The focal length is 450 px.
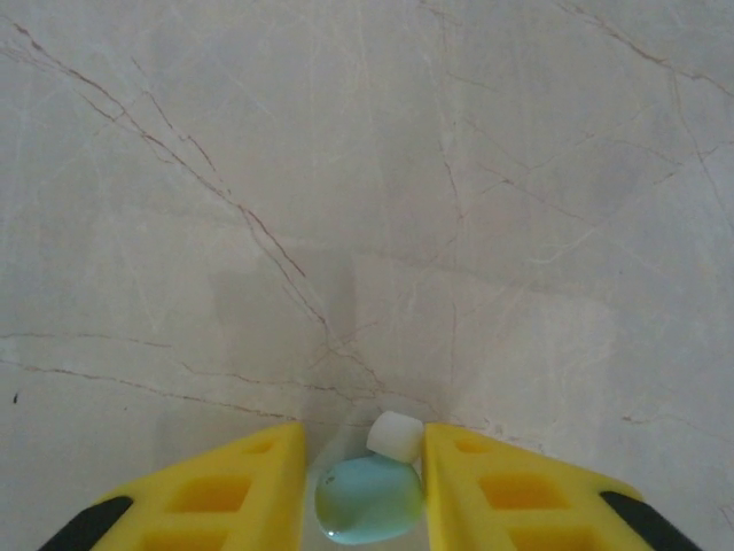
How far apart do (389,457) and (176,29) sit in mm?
100

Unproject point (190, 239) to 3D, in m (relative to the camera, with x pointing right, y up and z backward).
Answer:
(-0.035, 0.008, -0.093)

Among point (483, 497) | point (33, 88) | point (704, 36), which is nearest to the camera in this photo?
point (483, 497)

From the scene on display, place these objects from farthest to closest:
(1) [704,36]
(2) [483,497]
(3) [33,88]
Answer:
(1) [704,36] > (3) [33,88] > (2) [483,497]

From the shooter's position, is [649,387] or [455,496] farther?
[649,387]

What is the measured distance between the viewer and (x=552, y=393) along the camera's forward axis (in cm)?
10.4

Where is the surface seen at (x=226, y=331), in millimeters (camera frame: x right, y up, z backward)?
(-28, -11, -93)

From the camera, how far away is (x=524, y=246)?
10.5cm

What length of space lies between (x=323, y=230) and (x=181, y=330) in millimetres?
36

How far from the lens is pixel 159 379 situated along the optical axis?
3.59 inches

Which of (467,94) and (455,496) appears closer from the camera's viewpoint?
(455,496)

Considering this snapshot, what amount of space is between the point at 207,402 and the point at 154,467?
0.054ft

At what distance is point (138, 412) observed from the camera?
0.090m

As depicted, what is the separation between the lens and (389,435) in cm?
9.2

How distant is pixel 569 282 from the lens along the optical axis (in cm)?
10.6

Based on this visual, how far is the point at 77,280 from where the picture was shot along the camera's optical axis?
8.9cm

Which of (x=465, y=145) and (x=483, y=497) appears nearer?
(x=483, y=497)

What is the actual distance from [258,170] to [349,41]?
1.41 inches

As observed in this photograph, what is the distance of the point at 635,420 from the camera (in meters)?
0.107

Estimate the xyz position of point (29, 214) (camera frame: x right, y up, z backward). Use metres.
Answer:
(-0.066, 0.013, -0.089)

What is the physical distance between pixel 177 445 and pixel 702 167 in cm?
14.1

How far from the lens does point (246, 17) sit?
0.318 feet

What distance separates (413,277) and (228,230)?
0.041 m
